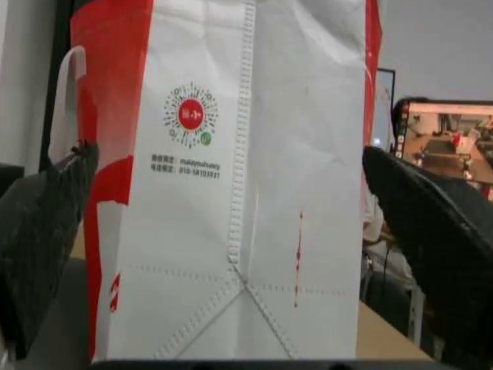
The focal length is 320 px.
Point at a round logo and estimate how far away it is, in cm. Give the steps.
Location: (190, 108)
Edges: (164, 111), (217, 119)
Span in pixels = √((217 - 164)² + (119 - 111)²) = 54 px
Real span ≈ 4.6 cm
Depth = focal length × real span / span in pixels = 320 × 4.6 / 54 = 27.3 cm
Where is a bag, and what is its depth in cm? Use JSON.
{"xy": [225, 108], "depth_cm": 27.8}
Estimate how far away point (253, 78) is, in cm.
28.5
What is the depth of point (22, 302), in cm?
7.5
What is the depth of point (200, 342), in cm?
25.0
